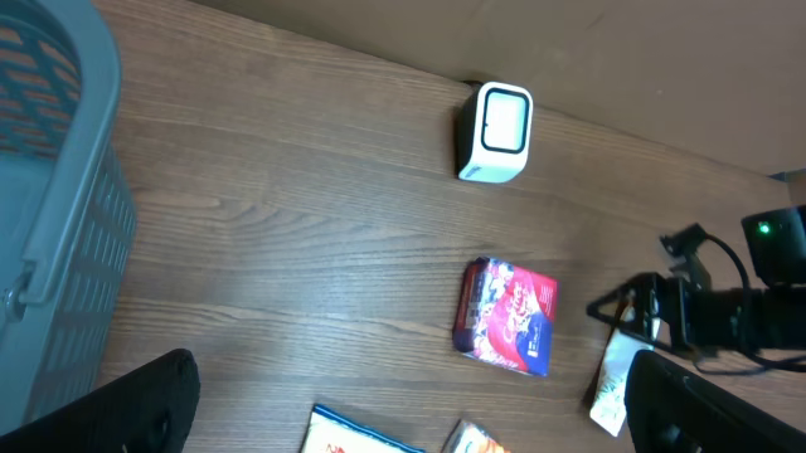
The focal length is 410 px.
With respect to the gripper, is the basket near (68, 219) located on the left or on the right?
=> left
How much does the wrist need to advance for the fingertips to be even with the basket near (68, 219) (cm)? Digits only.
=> 11.0
